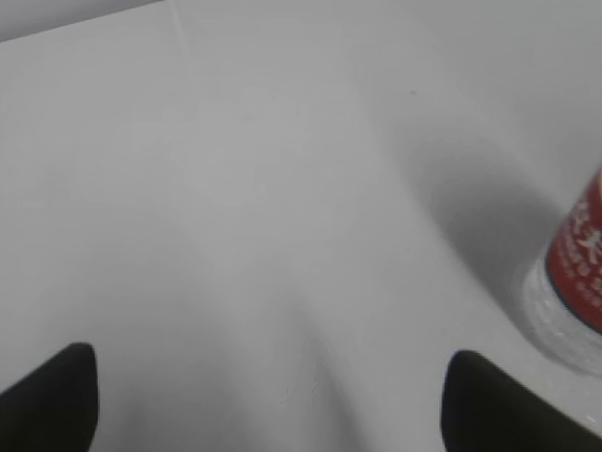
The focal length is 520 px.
- In 3D, how far are the fingertips from the bottle?
- 14.2 centimeters.
